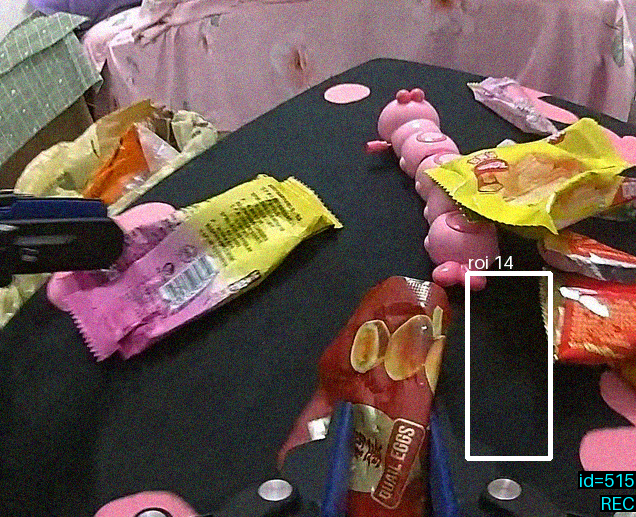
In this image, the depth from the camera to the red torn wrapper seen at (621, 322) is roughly 4.6 inches.
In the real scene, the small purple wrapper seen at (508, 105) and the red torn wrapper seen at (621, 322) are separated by 8.2 inches, point to point.
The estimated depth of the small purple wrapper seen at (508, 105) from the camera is 10.6 inches.
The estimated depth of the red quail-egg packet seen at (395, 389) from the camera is 4.3 inches.
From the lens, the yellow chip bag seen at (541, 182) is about 6.5 inches away.
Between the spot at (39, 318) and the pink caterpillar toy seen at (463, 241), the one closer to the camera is the pink caterpillar toy seen at (463, 241).
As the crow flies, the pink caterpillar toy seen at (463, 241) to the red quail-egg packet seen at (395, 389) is 3.0 inches.
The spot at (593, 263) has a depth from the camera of 5.3 inches.
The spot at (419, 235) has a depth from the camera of 7.7 inches.
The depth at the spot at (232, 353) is 6.3 inches.
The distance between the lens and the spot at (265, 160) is 10.5 inches.
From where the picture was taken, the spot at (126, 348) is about 6.3 inches away.
